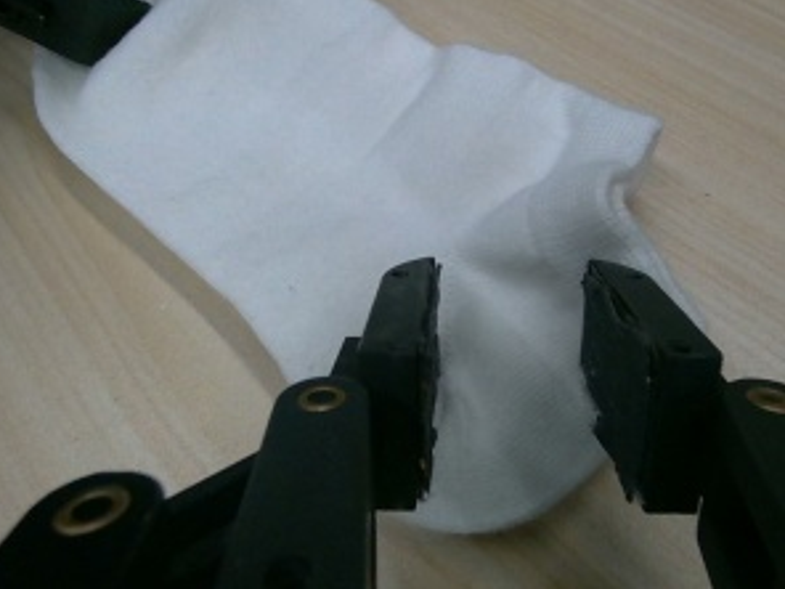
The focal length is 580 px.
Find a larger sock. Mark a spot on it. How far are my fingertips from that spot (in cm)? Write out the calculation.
Where the fingertips would meet: at (506, 304), depth ~ 11.2 cm
Larger sock: at (322, 149), depth ~ 12.8 cm
Forward = object depth - fingertip depth = 12.8 - 11.2 = 1.6 cm
Right of the fingertips ~ -4.0 cm
Down from the fingertips ~ -3.3 cm
Straight-line distance = sqrt(forward**2 + right**2 + down**2) = sqrt(1.6**2 + (-4.0)**2 + (-3.3)**2) = 5.4 cm
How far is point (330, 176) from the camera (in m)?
0.12
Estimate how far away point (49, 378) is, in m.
0.12
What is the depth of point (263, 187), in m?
0.12
